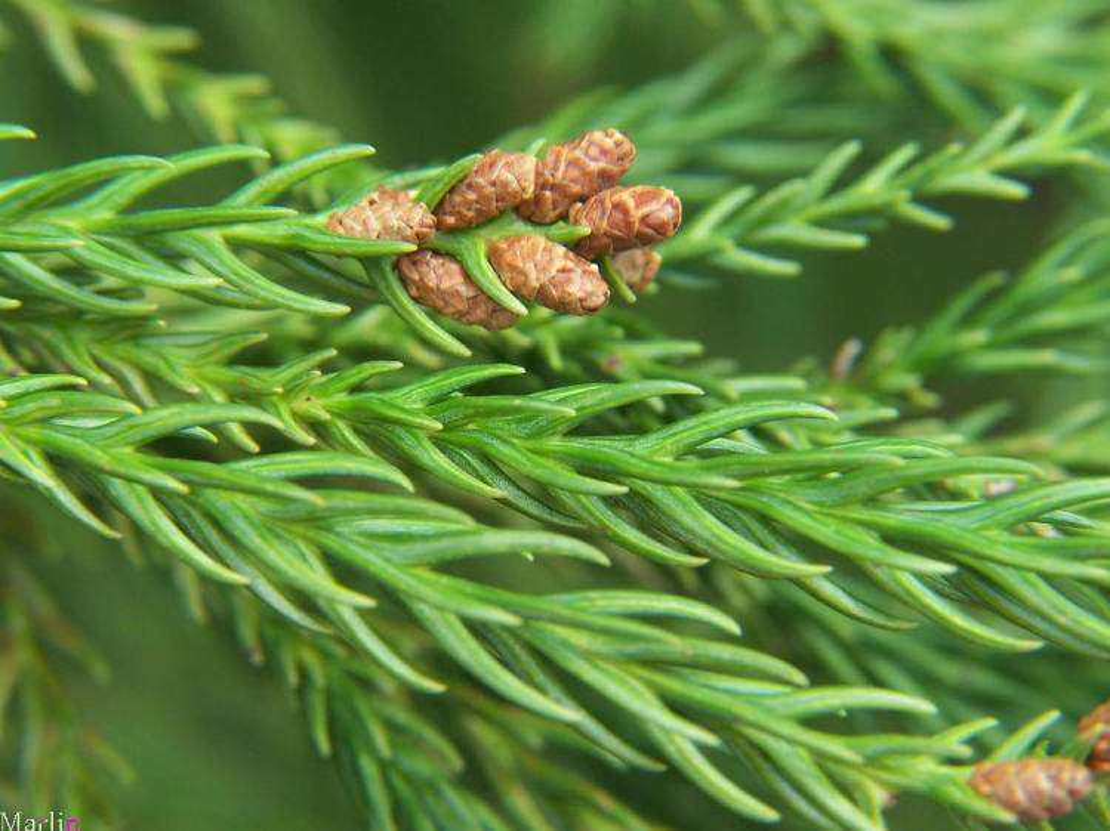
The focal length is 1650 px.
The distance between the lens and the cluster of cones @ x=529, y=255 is 0.077m.
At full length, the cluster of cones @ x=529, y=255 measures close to 0.016m.
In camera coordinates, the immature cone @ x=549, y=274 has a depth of 0.076m.
